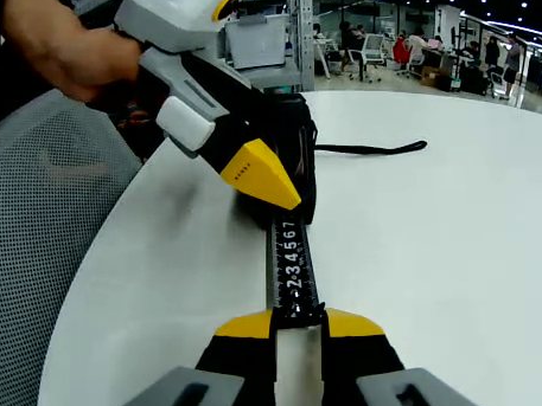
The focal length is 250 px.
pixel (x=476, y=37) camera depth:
126.2 inches
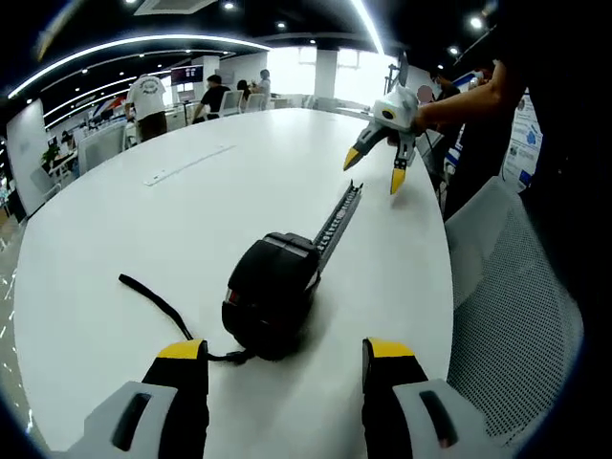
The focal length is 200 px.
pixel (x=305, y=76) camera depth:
151.2 inches
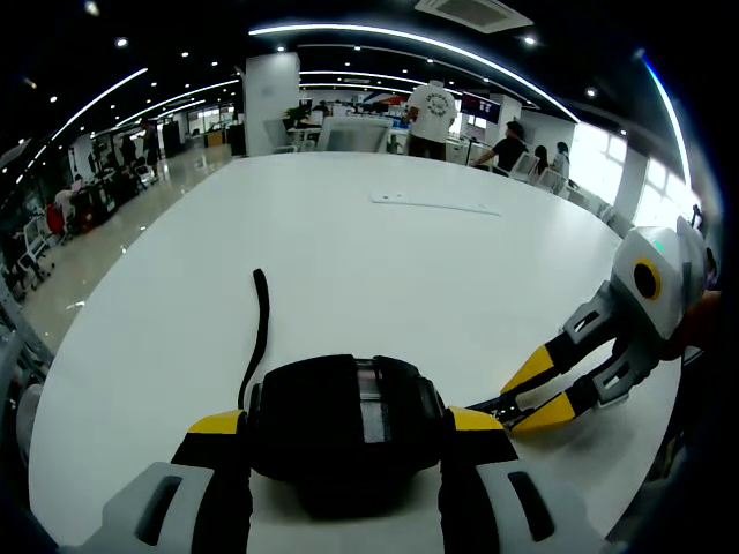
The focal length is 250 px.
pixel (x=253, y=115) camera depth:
140.3 inches
